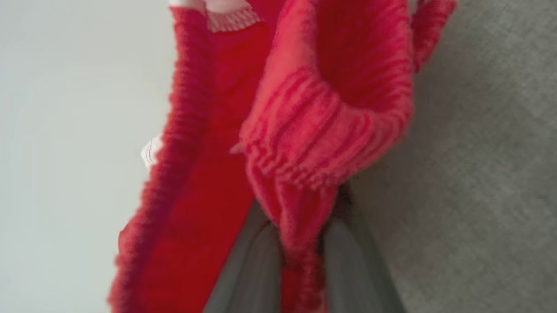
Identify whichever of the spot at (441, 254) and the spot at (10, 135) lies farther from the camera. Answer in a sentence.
Given the spot at (441, 254) and the spot at (10, 135), the farther one from the lens is the spot at (10, 135).
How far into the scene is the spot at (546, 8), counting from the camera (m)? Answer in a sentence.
The spot at (546, 8) has a depth from the camera of 0.078m.
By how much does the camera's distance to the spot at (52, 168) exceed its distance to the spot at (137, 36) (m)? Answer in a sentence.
The spot at (52, 168) sits deeper in the scene than the spot at (137, 36), by 0.109m.
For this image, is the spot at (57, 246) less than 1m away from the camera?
Yes.
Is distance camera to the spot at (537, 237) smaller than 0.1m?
Yes.
